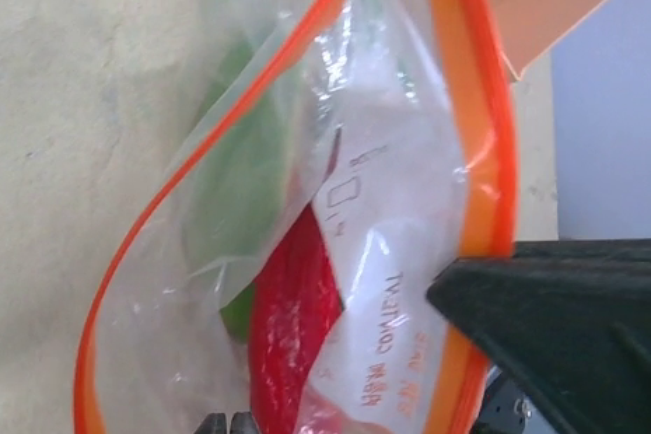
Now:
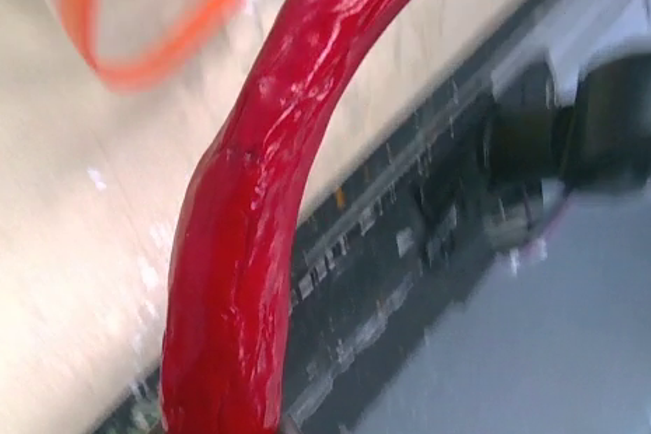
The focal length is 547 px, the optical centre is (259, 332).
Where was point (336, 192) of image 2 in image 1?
out of view
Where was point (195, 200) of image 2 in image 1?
moved
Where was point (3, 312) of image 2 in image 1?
out of view
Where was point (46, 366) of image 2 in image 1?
out of view
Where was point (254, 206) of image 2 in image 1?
moved
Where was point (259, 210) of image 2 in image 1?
moved
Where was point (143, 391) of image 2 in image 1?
out of view
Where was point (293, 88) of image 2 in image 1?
moved
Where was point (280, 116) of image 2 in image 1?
moved
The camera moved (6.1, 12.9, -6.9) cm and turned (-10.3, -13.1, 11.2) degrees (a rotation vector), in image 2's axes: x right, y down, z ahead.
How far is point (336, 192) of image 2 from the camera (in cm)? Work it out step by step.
In image 1: out of view, so can't triangulate
Depth ≈ 37.1 cm
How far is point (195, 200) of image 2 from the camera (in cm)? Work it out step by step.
In image 1: it moved, so can't triangulate
Depth ≈ 10.1 cm
